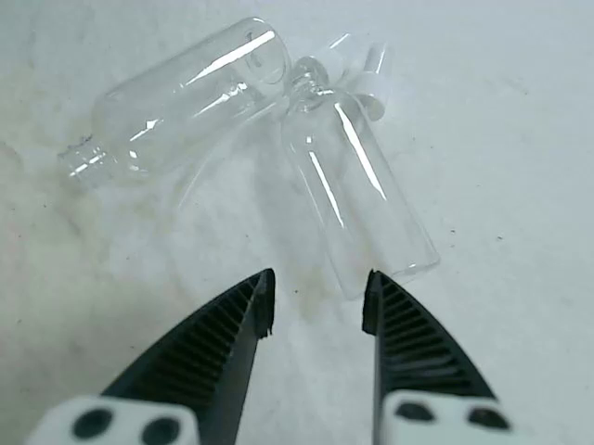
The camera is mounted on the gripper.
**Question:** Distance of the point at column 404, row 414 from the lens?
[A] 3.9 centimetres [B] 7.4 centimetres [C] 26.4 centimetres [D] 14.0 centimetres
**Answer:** B

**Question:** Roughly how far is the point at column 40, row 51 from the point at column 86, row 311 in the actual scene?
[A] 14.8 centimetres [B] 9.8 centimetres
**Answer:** A

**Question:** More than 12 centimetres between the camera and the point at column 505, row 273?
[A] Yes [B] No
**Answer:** A

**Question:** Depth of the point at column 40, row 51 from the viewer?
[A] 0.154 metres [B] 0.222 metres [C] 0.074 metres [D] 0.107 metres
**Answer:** B

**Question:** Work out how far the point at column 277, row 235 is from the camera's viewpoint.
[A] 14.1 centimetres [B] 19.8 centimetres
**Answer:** B

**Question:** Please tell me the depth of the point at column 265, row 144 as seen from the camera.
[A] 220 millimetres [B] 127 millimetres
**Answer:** A

